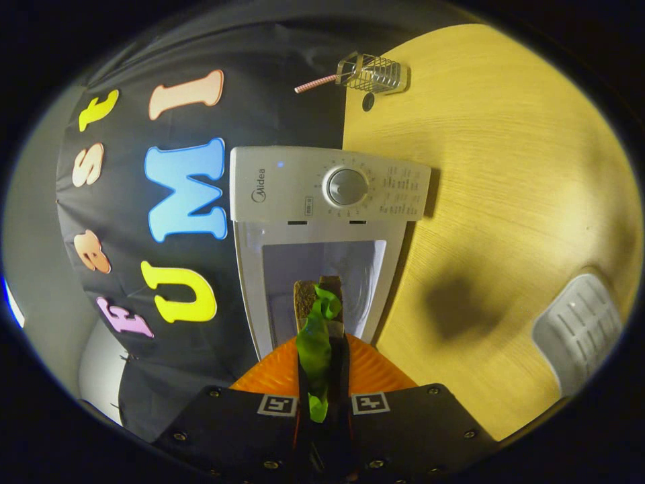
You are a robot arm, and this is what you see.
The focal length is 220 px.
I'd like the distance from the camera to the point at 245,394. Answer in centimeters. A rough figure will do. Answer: 6 centimeters
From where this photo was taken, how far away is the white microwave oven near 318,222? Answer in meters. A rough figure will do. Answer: 0.24 meters
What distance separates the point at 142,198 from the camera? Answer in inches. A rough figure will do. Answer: 21 inches
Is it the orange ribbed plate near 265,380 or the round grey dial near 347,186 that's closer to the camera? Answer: the orange ribbed plate
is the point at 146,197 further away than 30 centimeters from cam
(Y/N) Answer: Y
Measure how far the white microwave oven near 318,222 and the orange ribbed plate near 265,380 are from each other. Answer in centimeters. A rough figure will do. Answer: 19 centimeters
